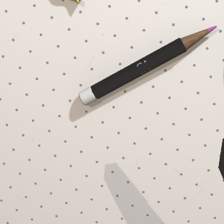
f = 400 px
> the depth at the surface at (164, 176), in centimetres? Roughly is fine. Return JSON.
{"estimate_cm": 28}
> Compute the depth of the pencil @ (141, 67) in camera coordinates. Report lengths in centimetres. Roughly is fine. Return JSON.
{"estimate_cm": 24}
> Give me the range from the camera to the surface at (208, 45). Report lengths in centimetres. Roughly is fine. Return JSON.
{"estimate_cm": 25}
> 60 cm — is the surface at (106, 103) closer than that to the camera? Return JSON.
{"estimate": true}
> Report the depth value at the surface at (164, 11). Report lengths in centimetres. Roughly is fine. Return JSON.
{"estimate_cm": 24}
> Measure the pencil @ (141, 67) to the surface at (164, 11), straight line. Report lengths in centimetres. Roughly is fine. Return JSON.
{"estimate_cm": 4}
